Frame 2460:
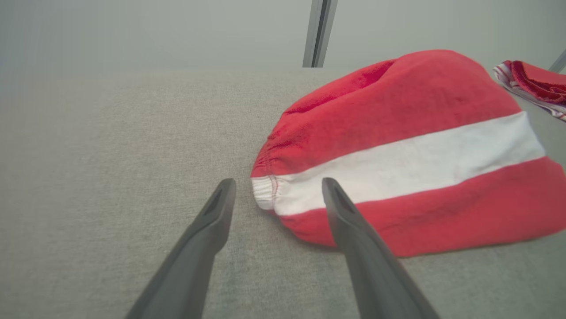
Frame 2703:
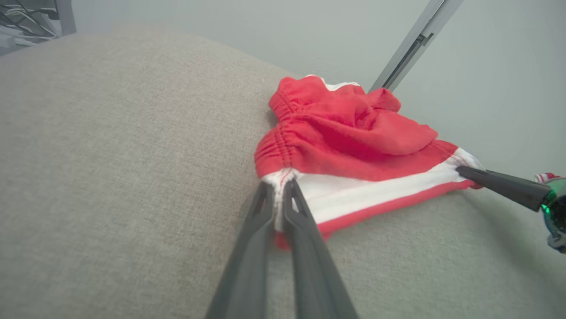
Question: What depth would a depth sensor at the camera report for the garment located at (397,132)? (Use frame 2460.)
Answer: 14.2 centimeters

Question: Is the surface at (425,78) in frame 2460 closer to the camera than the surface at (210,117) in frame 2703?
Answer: yes

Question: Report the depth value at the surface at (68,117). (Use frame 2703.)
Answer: 14.4 centimeters

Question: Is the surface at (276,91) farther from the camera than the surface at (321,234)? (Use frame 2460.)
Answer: yes

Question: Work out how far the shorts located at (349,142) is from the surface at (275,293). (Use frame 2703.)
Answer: 12.1 centimeters

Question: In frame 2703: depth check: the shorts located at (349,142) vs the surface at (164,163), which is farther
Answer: the shorts located at (349,142)

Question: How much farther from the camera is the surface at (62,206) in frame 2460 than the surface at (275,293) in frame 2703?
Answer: 2.0 centimeters

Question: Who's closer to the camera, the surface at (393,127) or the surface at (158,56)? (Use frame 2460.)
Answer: the surface at (393,127)

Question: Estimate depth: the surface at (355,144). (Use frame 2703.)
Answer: 17.8 centimeters

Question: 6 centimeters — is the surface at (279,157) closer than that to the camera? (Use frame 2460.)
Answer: no

